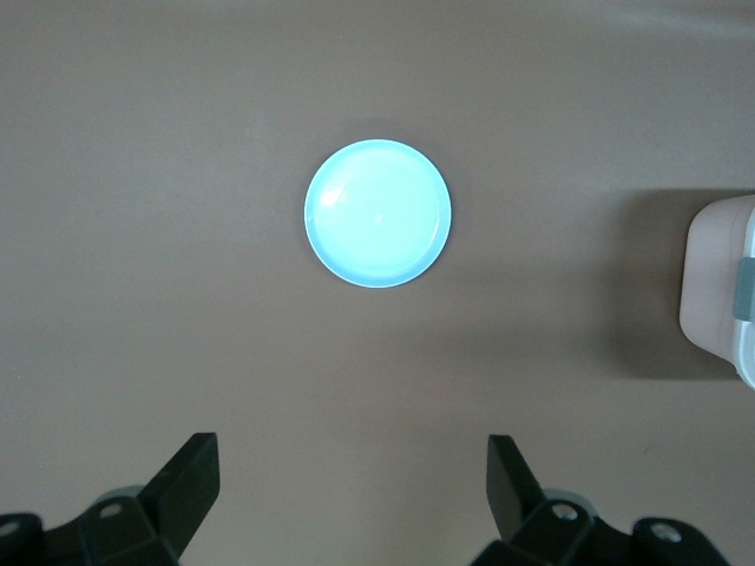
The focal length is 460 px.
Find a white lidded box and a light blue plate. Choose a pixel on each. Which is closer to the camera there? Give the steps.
White lidded box: pixel (720, 289), depth: about 51.8 cm
Light blue plate: pixel (378, 212), depth: about 59.0 cm
Compare the depths: 51.8 < 59.0
Answer: white lidded box
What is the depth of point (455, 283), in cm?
60.8
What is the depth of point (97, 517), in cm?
10.2
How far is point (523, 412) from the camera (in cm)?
63.2
